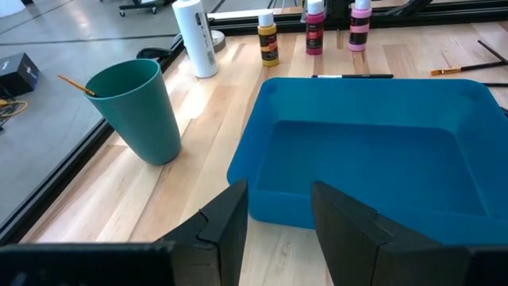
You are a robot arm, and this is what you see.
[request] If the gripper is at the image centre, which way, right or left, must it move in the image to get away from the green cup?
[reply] Right.
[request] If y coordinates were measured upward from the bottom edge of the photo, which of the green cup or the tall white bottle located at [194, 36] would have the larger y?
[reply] The tall white bottle.
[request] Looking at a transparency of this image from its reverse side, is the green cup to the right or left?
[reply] Right.
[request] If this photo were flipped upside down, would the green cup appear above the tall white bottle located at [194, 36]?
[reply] Yes.
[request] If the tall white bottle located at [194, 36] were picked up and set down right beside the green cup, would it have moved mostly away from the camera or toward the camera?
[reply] Toward the camera.
